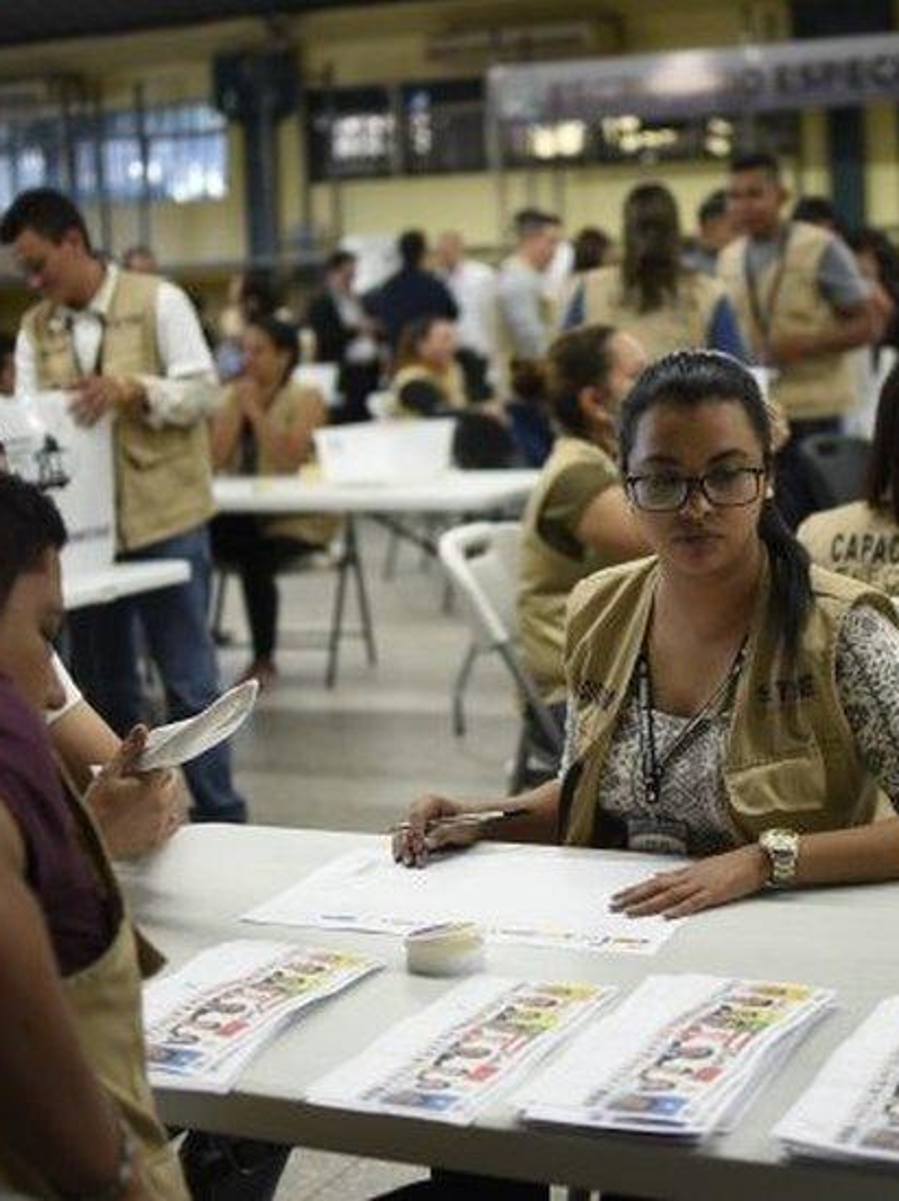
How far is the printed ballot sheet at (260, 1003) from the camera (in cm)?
208.0
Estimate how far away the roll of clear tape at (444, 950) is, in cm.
216.4
